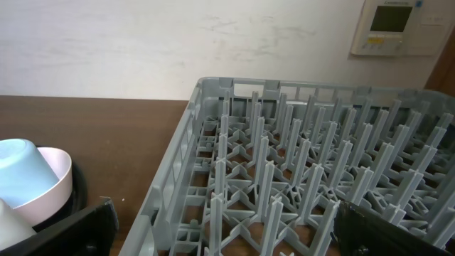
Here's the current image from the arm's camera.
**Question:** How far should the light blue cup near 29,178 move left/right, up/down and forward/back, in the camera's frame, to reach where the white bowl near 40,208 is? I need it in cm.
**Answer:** right 0.8 centimeters / down 3.7 centimeters / forward 0.5 centimeters

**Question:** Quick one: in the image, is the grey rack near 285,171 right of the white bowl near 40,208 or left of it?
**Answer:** right

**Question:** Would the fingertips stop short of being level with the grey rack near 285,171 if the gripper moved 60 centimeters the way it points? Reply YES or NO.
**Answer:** NO

